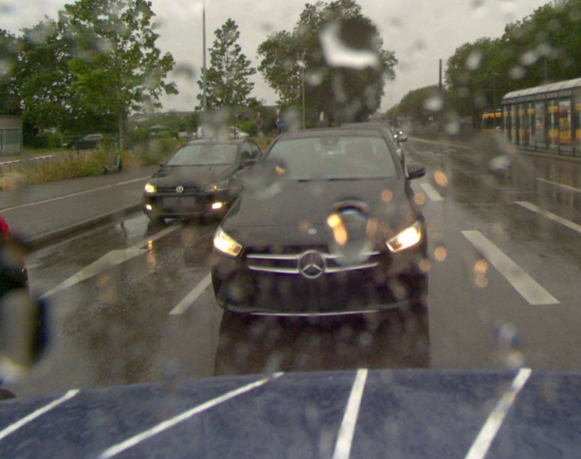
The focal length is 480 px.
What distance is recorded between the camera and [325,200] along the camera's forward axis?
4.40 metres

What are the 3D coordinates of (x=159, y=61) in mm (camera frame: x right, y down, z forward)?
(-5370, -7033, 20278)

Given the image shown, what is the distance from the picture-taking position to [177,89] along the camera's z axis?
20018 millimetres

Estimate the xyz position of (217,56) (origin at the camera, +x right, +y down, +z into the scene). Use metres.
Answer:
(-4.55, -11.12, 30.66)

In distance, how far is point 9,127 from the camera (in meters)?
57.5

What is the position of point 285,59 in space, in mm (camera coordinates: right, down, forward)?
(-509, -20693, 57192)

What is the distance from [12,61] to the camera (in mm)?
61035

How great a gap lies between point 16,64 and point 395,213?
66.9 metres

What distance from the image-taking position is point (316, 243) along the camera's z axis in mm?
3669

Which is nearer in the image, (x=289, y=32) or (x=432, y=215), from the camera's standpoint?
(x=432, y=215)

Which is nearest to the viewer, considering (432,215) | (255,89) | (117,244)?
(117,244)

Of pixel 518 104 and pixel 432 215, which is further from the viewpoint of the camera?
pixel 518 104

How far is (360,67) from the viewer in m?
53.7

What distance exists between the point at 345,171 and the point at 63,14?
16.5 m

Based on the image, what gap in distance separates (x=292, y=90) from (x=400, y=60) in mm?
14661

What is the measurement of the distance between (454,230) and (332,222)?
13.9 feet

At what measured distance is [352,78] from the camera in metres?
55.2

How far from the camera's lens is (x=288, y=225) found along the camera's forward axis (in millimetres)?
3849

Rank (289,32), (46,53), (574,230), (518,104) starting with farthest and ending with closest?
(289,32)
(46,53)
(518,104)
(574,230)

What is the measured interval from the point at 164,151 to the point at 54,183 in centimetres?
833

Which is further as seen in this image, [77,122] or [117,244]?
[77,122]

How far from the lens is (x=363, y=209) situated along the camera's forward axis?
4149mm

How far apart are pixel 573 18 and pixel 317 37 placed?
93.0 feet
